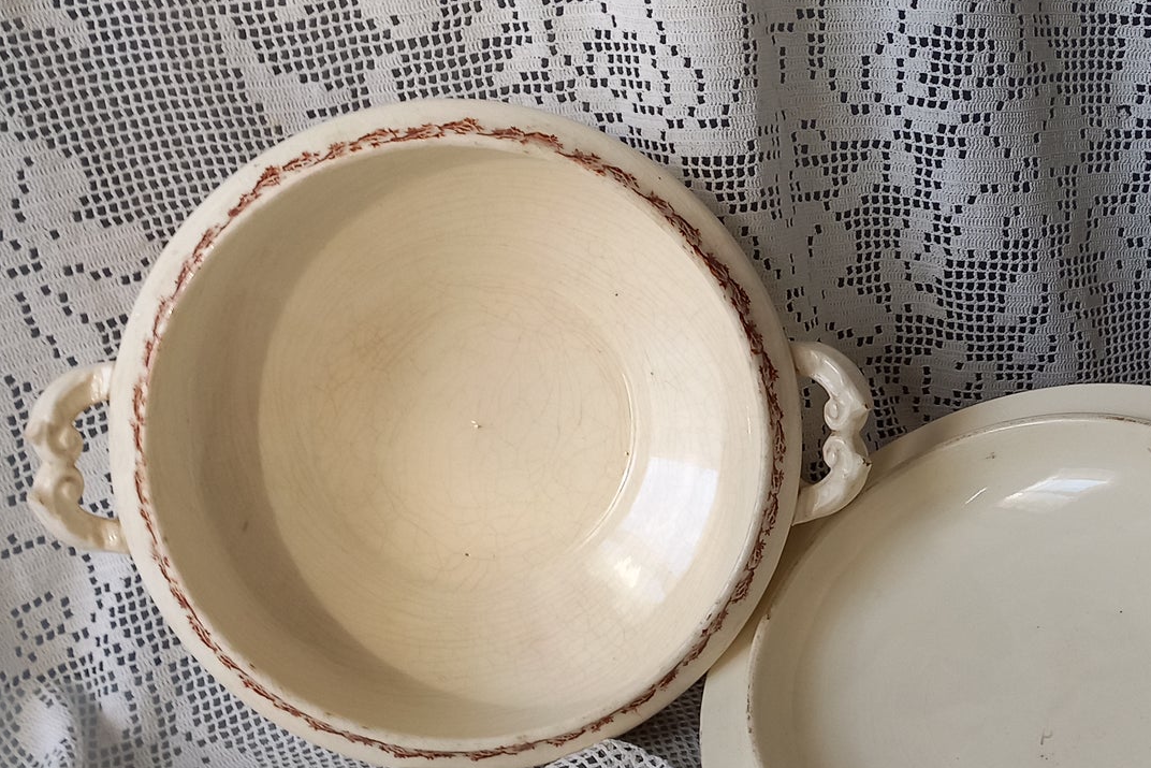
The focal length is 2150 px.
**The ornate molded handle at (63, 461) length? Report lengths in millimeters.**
57 millimeters

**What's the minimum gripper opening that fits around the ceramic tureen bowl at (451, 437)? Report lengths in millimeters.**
282 millimeters

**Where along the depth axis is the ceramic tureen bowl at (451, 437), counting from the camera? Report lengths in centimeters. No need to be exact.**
75 centimeters

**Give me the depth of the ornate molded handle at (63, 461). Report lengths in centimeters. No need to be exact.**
71 centimeters

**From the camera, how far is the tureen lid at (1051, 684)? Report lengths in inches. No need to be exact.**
28 inches

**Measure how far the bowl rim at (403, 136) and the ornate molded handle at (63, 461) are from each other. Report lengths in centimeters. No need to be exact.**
15 centimeters

